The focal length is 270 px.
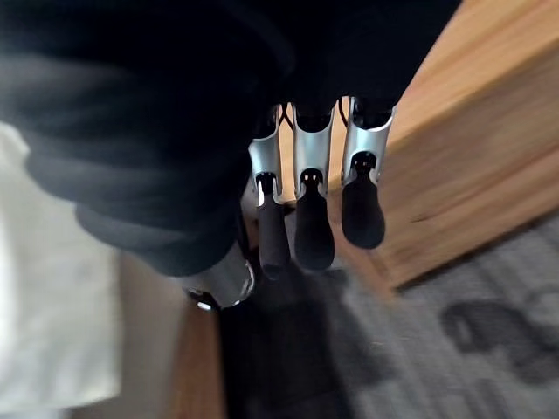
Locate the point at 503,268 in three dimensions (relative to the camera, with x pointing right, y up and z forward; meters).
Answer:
(0.597, -0.115, 0.694)

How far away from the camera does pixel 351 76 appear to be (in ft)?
0.261

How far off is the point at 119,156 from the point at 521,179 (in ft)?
2.296

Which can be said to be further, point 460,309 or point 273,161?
point 460,309

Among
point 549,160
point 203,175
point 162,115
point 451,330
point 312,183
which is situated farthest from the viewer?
point 451,330

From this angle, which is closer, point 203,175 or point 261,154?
point 203,175

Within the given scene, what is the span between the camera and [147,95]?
58 millimetres

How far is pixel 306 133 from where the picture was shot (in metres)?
0.124

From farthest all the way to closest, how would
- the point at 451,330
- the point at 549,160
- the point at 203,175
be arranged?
the point at 451,330
the point at 549,160
the point at 203,175

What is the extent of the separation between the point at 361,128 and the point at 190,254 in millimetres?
94

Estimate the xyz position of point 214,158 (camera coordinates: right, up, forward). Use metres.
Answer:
(-0.017, 0.021, 0.089)

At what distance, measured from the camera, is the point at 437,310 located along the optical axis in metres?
0.728

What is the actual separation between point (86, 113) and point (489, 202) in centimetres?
70.5

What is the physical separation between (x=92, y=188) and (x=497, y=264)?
903 millimetres

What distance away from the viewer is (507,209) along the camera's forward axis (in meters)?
0.596

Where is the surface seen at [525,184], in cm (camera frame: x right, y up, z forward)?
(51.1, 7.5, 54.3)

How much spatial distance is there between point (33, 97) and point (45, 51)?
0.036ft

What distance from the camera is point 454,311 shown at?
2.322ft

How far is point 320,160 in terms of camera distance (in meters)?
0.124

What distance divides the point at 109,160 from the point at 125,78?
0.069 ft

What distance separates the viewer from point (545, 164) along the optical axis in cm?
50.6

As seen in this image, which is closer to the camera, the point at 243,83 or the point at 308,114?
the point at 243,83

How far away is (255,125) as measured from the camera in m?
0.079
